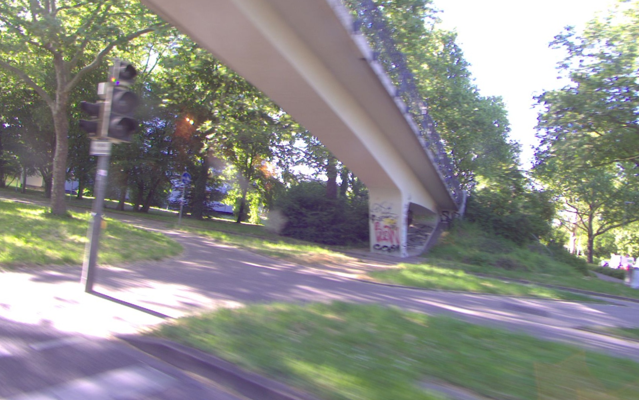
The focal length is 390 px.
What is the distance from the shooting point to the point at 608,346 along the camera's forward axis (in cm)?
669

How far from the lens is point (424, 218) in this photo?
87.8 feet

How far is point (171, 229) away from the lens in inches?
793

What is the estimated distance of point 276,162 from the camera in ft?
110

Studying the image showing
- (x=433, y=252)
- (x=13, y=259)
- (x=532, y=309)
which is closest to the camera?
(x=13, y=259)

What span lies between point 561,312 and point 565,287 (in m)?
6.38

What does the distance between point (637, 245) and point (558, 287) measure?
7902cm

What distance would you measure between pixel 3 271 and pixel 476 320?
8.73 m

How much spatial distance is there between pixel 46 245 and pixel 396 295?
8159 millimetres

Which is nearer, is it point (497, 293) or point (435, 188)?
point (497, 293)

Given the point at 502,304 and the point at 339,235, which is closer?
the point at 502,304

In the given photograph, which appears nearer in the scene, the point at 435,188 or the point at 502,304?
the point at 502,304

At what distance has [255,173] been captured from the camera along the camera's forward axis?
3264 cm

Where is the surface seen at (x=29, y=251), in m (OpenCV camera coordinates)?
(-6.06, 1.05, 8.23)

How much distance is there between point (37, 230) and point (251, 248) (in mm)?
6647

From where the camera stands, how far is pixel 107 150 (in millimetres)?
6142

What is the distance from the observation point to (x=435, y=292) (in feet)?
33.2

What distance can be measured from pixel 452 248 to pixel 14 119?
115 feet

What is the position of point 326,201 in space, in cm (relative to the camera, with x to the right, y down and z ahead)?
(39, 7, 2138)

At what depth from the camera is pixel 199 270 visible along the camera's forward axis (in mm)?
9258

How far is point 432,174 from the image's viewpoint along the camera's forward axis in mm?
19194

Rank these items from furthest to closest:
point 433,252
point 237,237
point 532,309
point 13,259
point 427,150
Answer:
point 433,252 > point 237,237 > point 427,150 > point 532,309 > point 13,259

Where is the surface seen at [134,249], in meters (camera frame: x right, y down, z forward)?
(-5.09, 1.30, 10.80)
